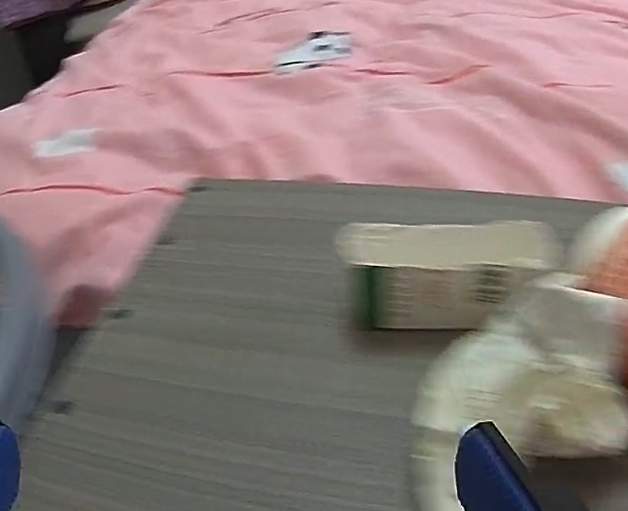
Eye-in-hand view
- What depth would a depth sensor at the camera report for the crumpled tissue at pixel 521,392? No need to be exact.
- Roughly 19 cm.
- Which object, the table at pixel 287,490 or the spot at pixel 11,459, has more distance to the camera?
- The table at pixel 287,490.
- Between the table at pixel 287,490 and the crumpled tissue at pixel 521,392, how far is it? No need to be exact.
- Roughly 9 cm.
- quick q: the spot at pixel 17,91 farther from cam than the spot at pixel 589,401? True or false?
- True.
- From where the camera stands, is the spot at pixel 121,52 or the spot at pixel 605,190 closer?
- The spot at pixel 605,190.
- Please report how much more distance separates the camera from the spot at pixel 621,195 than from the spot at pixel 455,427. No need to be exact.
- Roughly 24 cm.
